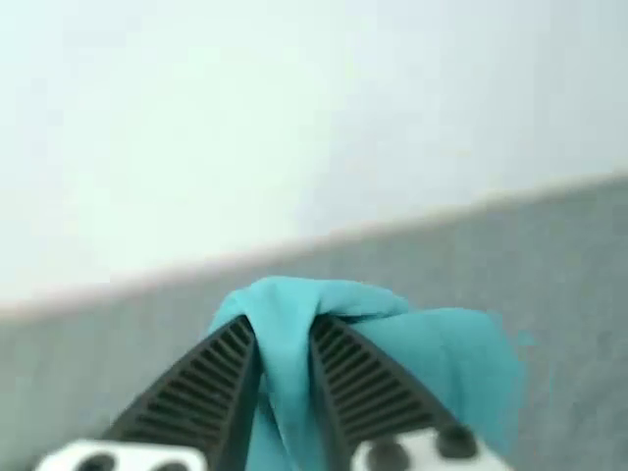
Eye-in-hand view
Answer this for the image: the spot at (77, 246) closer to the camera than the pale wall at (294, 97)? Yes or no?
No.
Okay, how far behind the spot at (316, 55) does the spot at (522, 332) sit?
6.3 cm.
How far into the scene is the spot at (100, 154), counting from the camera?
40.1 cm.
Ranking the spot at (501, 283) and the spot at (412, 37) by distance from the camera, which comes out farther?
The spot at (501, 283).
